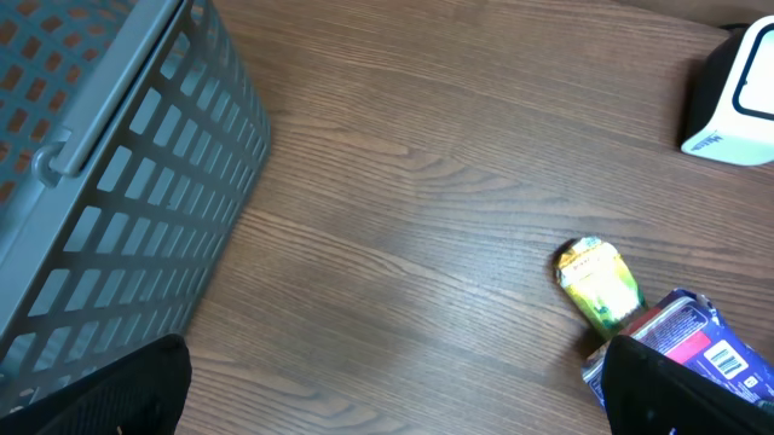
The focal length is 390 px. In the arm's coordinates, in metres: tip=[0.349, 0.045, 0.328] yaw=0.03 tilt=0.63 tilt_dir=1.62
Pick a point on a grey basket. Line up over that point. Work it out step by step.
Grey basket: at (136, 122)
Where the gripper would land: (391, 304)
Gap right in the picture ≈ -0.142 m
Gap up in the picture ≈ 0.106 m
Picture right, in the arm's axes = (cos(yaw), sin(yaw)) = (cos(0.03), sin(0.03)) = (1.000, 0.030)
Picture up, in the arm's axes = (-sin(yaw), cos(yaw)) = (-0.030, 1.000)
Move = gap right · picture right + gap up · picture up = -0.142 · (1.000, 0.030) + 0.106 · (-0.030, 1.000) = (-0.145, 0.102) m
Target = tip + move = (0.349, 0.045) + (-0.145, 0.102) = (0.204, 0.147) m
Distance to move = √((-0.145)² + 0.102²) = 0.177 m
Lined up already (within 0.02 m)? 0.177 ≥ 0.02, so no
